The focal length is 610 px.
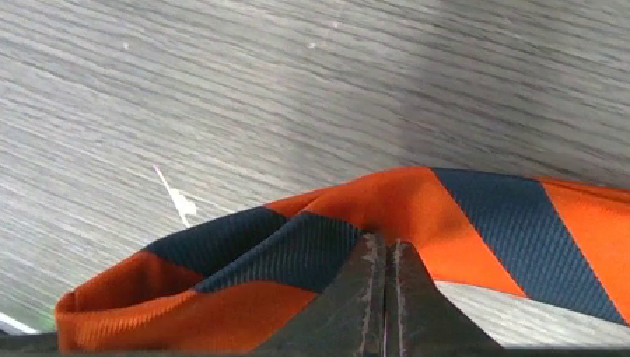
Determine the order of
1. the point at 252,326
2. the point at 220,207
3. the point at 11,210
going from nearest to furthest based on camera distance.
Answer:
the point at 252,326 < the point at 220,207 < the point at 11,210

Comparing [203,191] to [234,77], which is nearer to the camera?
[234,77]

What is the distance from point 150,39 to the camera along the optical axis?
0.610ft

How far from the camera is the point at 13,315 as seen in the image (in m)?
0.297

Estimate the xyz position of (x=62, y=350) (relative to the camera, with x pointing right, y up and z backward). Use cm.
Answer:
(-4.3, -3.0, -11.1)

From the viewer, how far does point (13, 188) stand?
0.252 m

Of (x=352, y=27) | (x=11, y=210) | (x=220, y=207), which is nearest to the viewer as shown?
(x=352, y=27)

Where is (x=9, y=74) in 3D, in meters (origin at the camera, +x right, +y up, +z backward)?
(-0.104, 0.036, -0.224)

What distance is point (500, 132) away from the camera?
0.471 feet

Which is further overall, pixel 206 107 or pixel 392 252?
pixel 206 107

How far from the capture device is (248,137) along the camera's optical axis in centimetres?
18.3

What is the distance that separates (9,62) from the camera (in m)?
0.221

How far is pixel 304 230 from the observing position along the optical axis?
0.133 meters

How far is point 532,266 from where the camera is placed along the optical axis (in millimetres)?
139

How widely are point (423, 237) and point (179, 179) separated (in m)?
0.093

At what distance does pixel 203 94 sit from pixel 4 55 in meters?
0.082

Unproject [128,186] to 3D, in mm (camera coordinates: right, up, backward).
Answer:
(-63, -3, -219)

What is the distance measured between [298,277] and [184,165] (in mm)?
86

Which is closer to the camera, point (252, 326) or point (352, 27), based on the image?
point (252, 326)

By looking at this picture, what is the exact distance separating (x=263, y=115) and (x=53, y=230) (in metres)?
0.121

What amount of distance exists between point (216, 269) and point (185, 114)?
0.075m

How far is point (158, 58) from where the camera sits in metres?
0.187

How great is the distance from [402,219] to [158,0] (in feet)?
0.309
